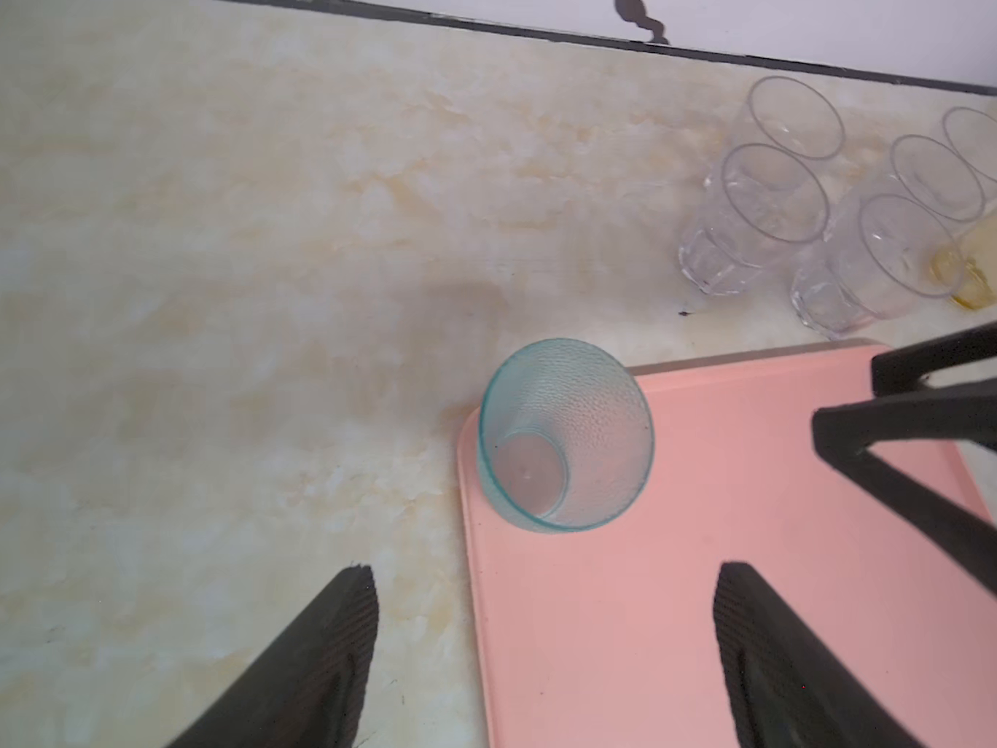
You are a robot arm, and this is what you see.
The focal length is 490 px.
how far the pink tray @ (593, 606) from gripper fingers ~22.8 centimeters
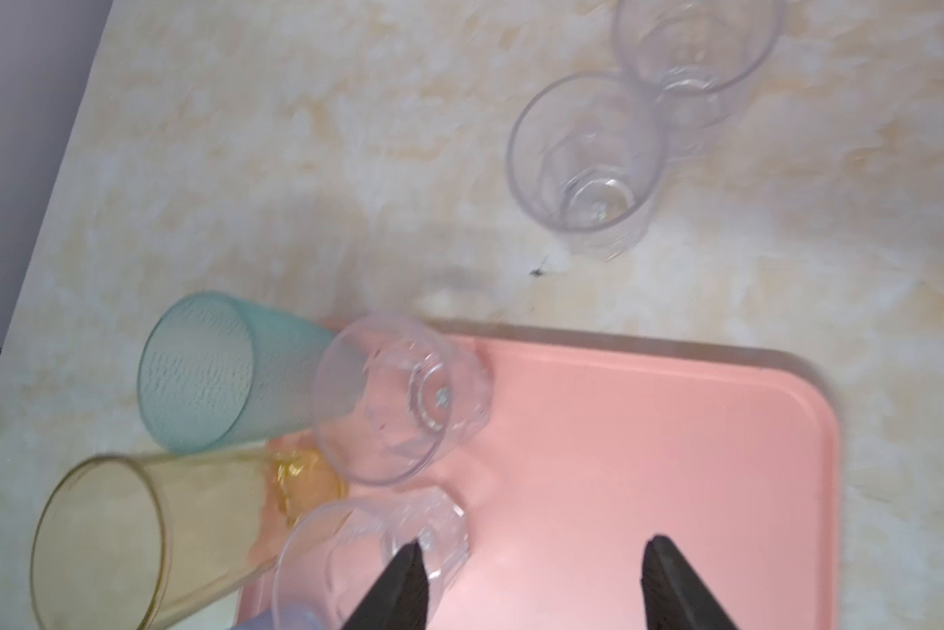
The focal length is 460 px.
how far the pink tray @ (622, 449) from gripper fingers ~20.5 centimeters
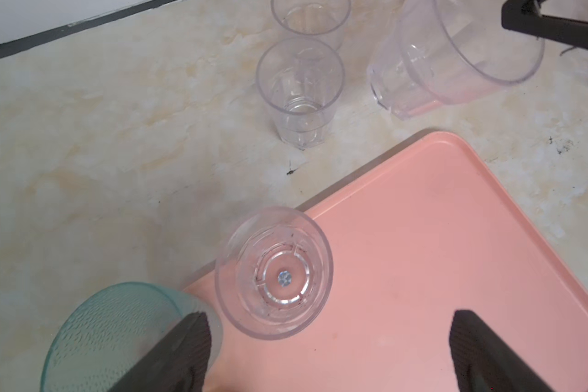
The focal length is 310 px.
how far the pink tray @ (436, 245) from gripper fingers ~25.2 centimeters
